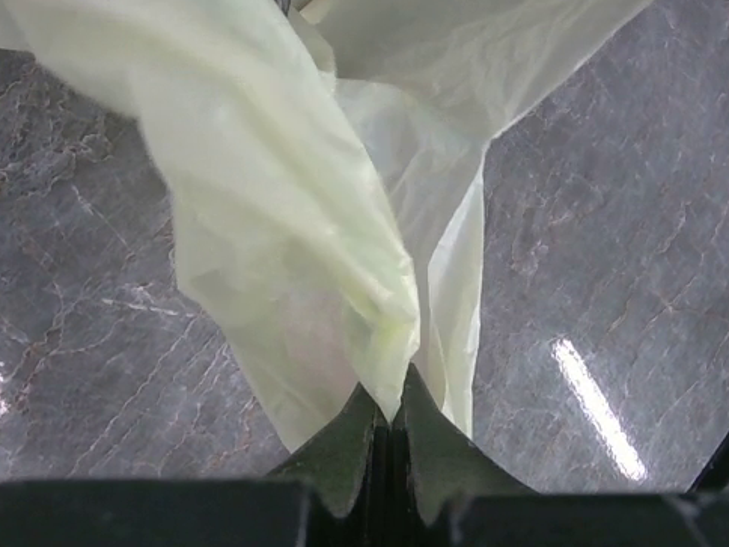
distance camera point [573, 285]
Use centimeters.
It's roughly 35.5 centimetres from the lens.
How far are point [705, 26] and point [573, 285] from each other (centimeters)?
It's about 20.8 centimetres.
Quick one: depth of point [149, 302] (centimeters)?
About 24.6 centimetres.
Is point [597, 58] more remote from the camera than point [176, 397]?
yes
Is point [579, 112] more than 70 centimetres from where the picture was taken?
no
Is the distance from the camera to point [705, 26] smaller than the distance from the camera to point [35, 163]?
no
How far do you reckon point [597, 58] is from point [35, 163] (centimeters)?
About 30.1 centimetres, straight-line.
